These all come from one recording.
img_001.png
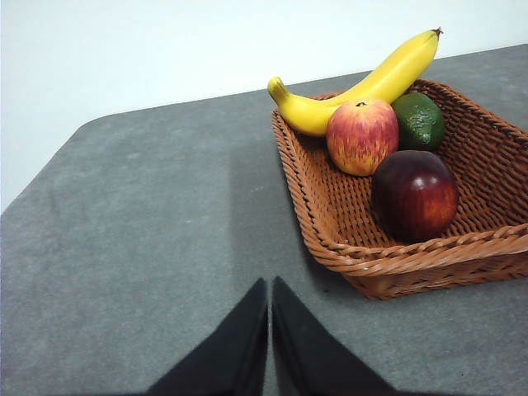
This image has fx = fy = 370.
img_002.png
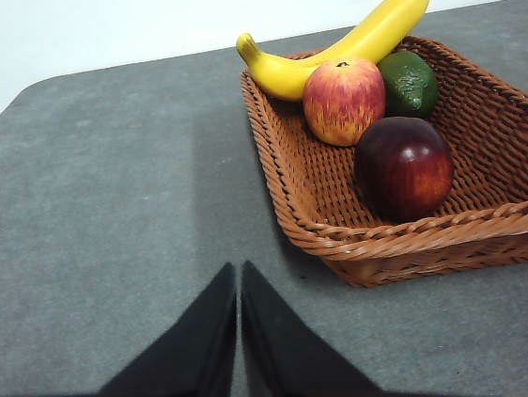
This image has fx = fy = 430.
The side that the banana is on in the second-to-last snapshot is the right.
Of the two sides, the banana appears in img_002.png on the right.
